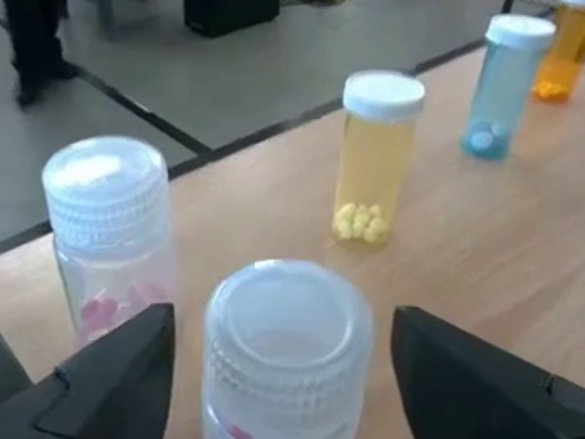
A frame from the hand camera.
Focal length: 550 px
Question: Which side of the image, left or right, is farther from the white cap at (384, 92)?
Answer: left

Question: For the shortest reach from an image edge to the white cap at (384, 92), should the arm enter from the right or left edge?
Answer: right

